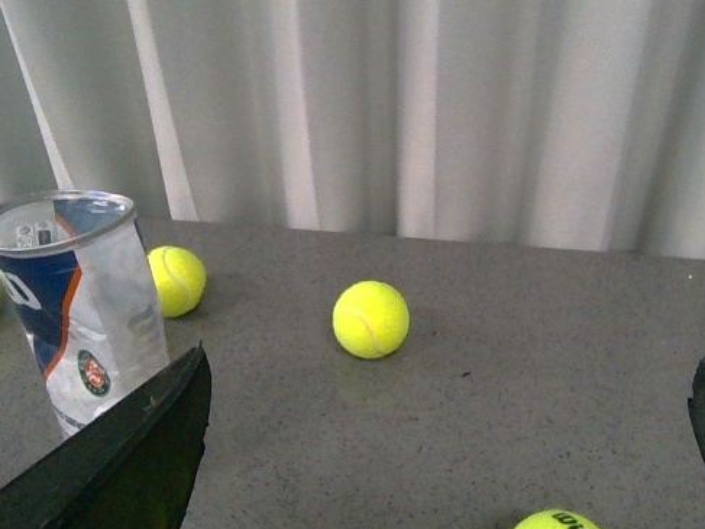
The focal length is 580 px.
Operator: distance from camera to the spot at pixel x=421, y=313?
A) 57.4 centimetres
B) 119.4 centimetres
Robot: A
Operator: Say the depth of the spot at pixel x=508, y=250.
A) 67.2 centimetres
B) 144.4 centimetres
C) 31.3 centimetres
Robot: A
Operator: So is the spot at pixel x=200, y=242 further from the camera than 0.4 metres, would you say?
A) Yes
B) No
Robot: A
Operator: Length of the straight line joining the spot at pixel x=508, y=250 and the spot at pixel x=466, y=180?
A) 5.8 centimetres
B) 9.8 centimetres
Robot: B
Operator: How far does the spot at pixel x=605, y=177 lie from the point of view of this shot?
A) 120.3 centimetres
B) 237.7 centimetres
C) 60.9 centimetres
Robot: C
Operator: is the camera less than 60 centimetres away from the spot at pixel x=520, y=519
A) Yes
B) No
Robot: A
